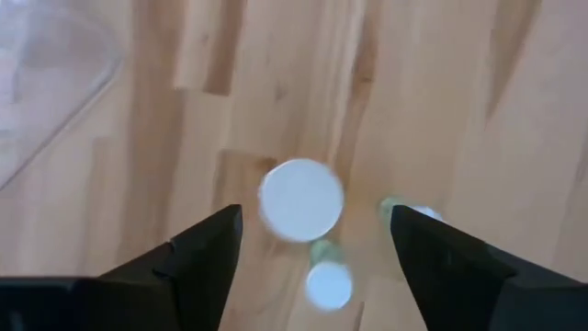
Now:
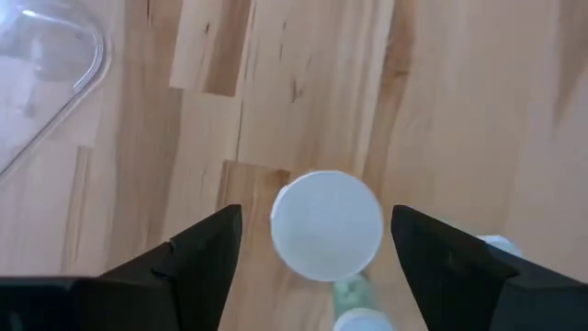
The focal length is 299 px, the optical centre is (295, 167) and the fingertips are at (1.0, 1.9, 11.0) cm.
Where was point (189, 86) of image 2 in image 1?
[191, 87]
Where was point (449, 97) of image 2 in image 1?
[406, 99]
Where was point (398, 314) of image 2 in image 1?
[360, 273]
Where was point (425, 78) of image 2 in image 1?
[387, 84]
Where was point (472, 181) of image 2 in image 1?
[423, 167]
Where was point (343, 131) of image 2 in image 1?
[319, 125]
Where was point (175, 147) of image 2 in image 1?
[180, 138]
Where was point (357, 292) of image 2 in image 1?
[329, 255]
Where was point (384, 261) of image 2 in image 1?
[351, 230]
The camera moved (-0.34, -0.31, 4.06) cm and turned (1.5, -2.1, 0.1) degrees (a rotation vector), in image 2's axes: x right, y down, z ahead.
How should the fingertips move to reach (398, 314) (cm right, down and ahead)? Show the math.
In image 1: (360, 273)
Lens distortion: small
Without the rotation = (360, 273) rotated by (-1.5, 2.1, -0.1) degrees = (372, 283)
Disparity in y = 283 - 314 = -31 px
Pixels from centre = 283 - 167 = 116 px
Depth = (focal length * move down - pixels from centre * move ahead) / disparity = (299 * (-0.31) - 116 * 4.06) / (-31) = (-92.69 - 470.96) / (-31) = -563.65 / (-31) = 18.2 cm
Right of the camera: about 6.3 cm
Down from the camera: about 9.1 cm
From the fingertips = (right, down, depth) - fingertips = (6.3, 9.1, 18.2) - (1.0, 1.9, 11.0) = (5.3, 7.2, 7.2) cm
Between the fingers? no
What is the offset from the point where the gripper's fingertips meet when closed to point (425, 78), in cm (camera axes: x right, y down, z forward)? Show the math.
In image 1: (387, 84)
Lens distortion: small
Without the rotation = (387, 84) rotated by (-1.5, 2.1, -0.1) degrees = (398, 91)
Disparity in x = 398 - 425 = -27 px
Pixels from centre = 398 - 295 = 103 px
Depth = (focal length * move right - pixels from centre * move ahead) / disparity = (299 * (-0.34) - 103 * 4.06) / (-27) = (-101.66 - 418.18) / (-27) = -519.84 / (-27) = 19.3 cm
Right of the camera = (x - centre x) * depth / focal length = (425 - 295) * 19.3 / 299 = 8.4 cm
Down from the camera = (y - centre y) * depth / focal length = (78 - 167) * 19.3 / 299 = -5.7 cm
From the fingertips = (right, down, depth) - fingertips = (8.4, -5.7, 19.3) - (1.0, 1.9, 11.0) = (7.4, -7.6, 8.3) cm
Between the fingers? no
